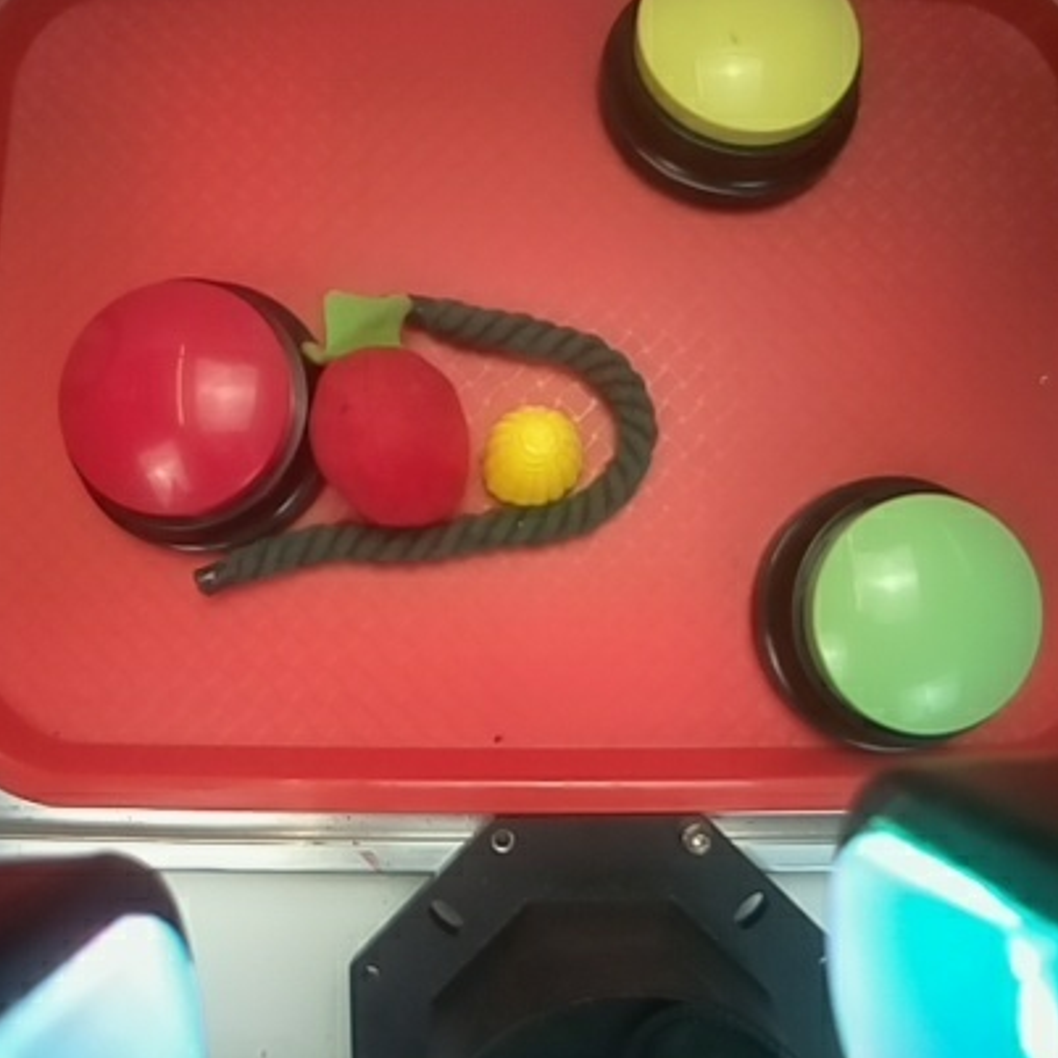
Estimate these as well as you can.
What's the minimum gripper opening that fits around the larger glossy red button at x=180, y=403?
7.3 cm.
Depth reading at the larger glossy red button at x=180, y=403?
24.5 cm.
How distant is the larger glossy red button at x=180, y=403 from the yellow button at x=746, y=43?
20.1 cm.
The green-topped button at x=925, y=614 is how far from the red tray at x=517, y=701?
12.6 cm.
